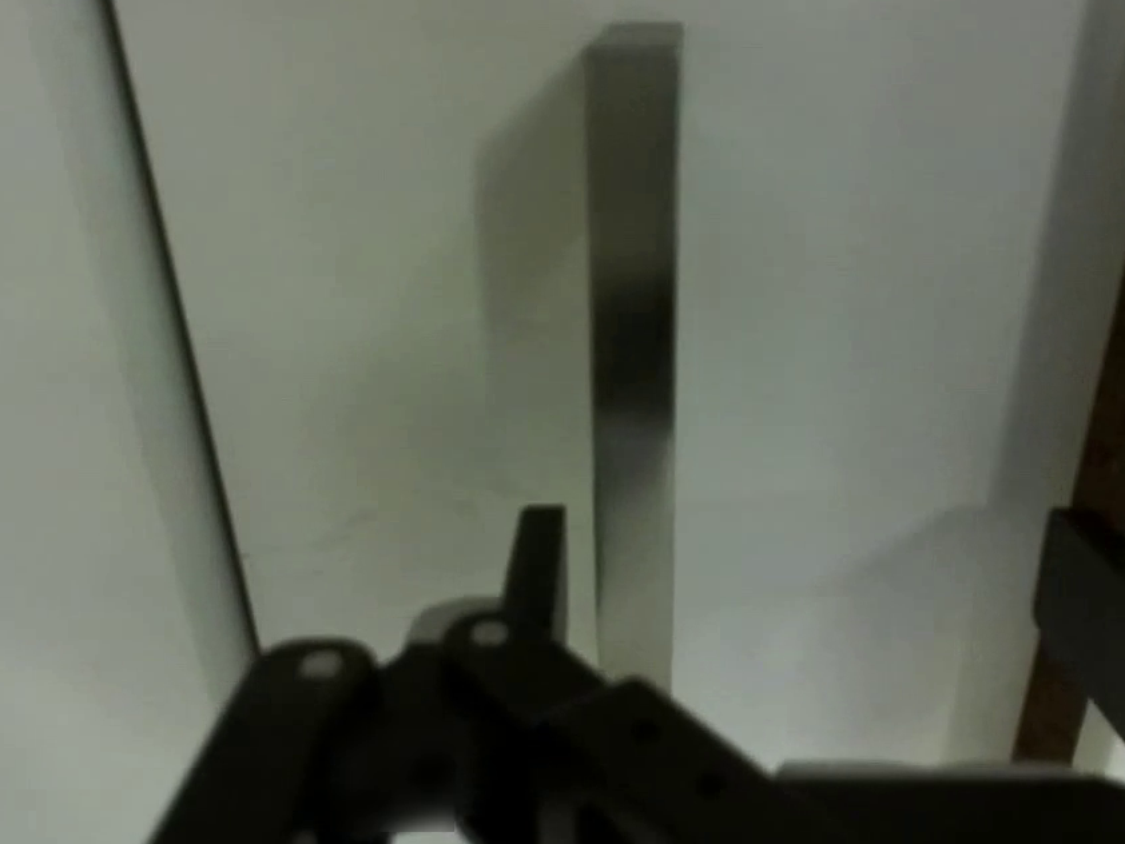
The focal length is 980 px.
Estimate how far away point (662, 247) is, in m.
0.135
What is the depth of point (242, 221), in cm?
16.1
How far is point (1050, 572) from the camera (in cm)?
15.8
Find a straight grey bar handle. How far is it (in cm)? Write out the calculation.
Pixel: (633, 290)
Endpoints: (589, 356), (676, 357)
Size in pixels = sqrt((676 - 589)^2 + (357 - 356)^2) = 87 px
Physical size ≈ 1.3 cm
Depth = focal length * physical size / size in pixels = 980 * 1.3 / 87 = 14.6 cm
